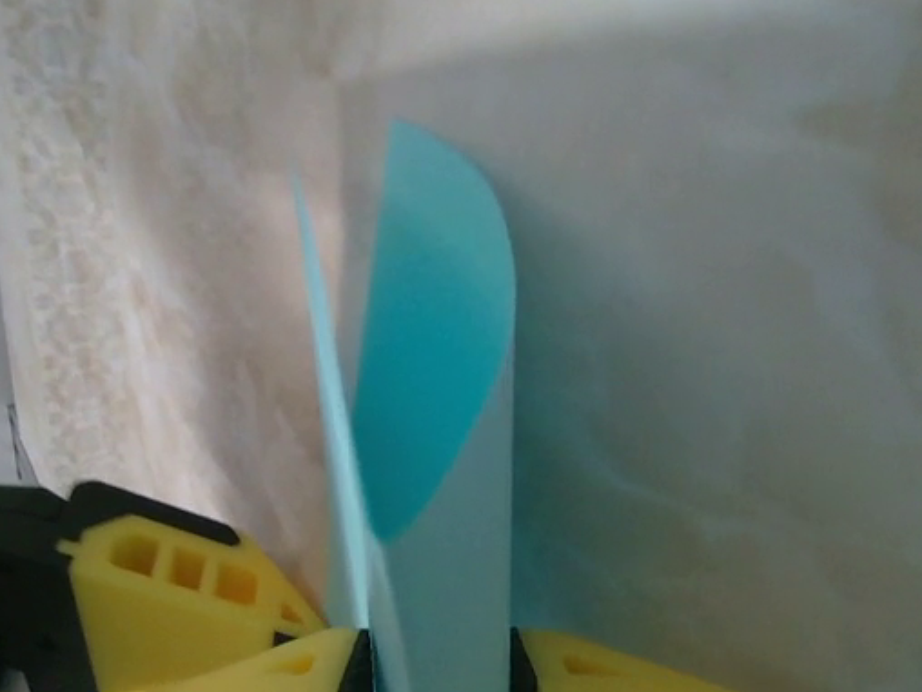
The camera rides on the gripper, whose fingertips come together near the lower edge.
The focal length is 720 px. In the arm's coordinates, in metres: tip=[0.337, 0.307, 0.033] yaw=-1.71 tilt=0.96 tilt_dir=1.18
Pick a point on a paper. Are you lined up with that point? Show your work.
Paper: pixel (458, 516)
Where the gripper would land if it went straight down: (440, 662)
Error right in the image ≈ -0.005 m, ignoring height (the point only appears right of the landing spot because of the viewpoint)
Error up in the image ≈ 0.016 m
Image right, in the arm's axes = (cos(yaw), sin(yaw)) = (cos(-1.71), sin(-1.71)) = (-0.139, -0.990)
Image up, in the arm's axes = (-sin(yaw), cos(yaw)) = (0.990, -0.139)
Move = error right × image right + error up × image up = -0.005 × (-0.139, -0.990) + 0.016 × (0.990, -0.139) = (0.017, 0.003) m
Target = tip + move = (0.337, 0.307) + (0.017, 0.003) = (0.354, 0.310) m
Length of the move = √(0.017² + 0.003²) = 0.017 m
Lined up (within 0.02 m)? 0.017 < 0.02, so yes
